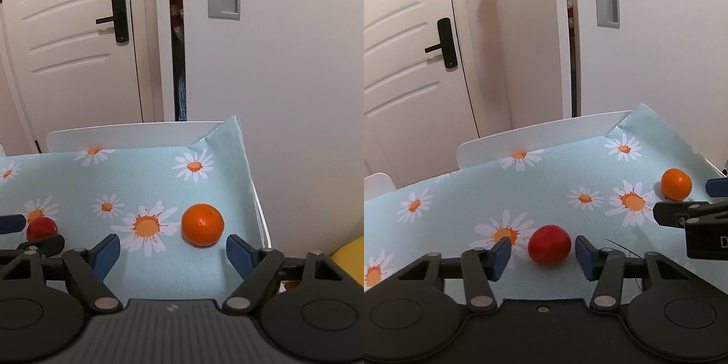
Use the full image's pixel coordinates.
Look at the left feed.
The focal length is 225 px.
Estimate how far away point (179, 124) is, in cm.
28.3
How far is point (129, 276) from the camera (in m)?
0.171
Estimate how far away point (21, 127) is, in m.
1.199
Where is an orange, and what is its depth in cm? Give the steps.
Pixel: (202, 225)
Edges: (180, 225), (224, 225)
Span in the image = 224 - 180 = 44 px
True span: about 3.6 cm
Distance from the camera = focal length * true span / span in the image = 225 * 3.6 / 44 = 18.4 cm
